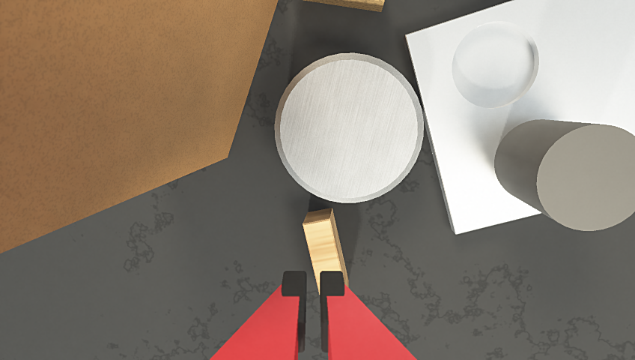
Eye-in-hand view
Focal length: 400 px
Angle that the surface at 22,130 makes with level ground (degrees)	90°
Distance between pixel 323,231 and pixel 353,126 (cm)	6.7 cm
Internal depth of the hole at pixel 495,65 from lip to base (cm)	0.6 cm
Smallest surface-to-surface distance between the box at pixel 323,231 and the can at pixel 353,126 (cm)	1.2 cm
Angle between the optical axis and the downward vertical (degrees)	12°
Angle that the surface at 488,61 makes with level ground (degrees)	0°
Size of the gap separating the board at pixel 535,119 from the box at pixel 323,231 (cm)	7.2 cm
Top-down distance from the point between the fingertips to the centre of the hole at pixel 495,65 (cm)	12.7 cm
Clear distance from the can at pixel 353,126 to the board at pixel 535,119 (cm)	0.4 cm
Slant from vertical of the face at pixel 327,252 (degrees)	90°
